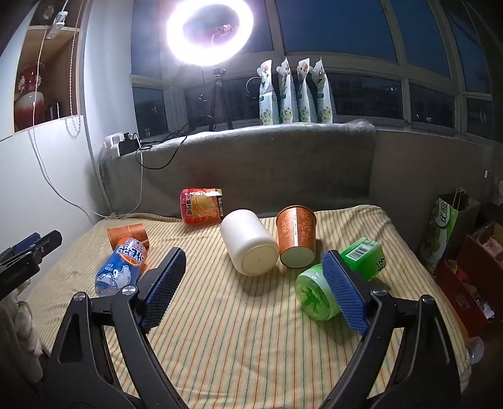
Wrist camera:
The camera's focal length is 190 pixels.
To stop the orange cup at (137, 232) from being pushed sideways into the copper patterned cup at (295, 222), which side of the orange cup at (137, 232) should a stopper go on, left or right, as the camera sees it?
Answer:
right
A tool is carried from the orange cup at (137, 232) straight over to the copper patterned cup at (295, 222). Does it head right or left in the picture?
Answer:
right
